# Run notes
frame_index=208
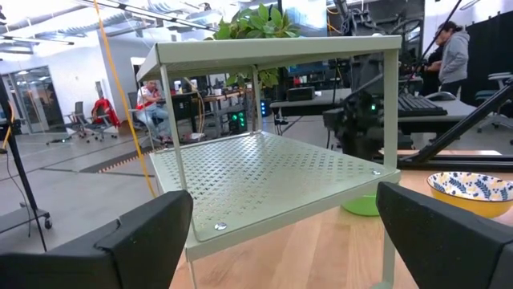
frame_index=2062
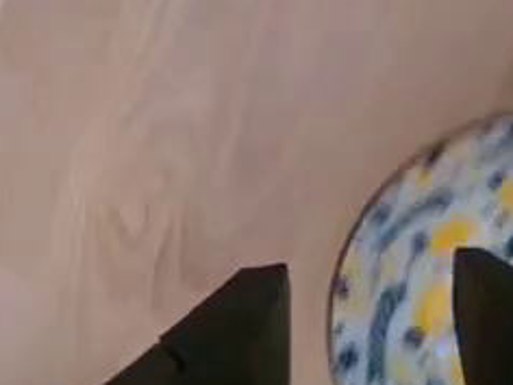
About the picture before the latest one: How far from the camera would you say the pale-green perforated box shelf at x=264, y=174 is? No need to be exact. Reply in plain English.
From the lens, the pale-green perforated box shelf at x=264, y=174 is about 0.3 m away.
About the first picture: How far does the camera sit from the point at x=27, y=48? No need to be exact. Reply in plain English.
Seen from the camera, the point at x=27, y=48 lies at a depth of 4.0 m.
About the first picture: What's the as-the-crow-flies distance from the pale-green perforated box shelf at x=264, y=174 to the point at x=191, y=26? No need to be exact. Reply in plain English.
The pale-green perforated box shelf at x=264, y=174 and the point at x=191, y=26 sit about 4.6 m from each other.
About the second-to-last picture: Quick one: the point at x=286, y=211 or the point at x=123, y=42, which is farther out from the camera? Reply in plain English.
Between the point at x=123, y=42 and the point at x=286, y=211, the greater distance from the camera belongs to the point at x=123, y=42.
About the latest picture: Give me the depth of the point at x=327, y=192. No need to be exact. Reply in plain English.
The distance between the lens and the point at x=327, y=192 is 0.3 m.
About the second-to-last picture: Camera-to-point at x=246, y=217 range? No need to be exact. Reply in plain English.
The point at x=246, y=217 is at a depth of 0.2 m.
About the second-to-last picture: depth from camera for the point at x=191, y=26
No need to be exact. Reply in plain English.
The range from the camera to the point at x=191, y=26 is 4.3 m.
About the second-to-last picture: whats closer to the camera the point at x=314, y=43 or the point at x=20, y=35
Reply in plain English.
Of the point at x=314, y=43 and the point at x=20, y=35, the camera is closer to the point at x=314, y=43.
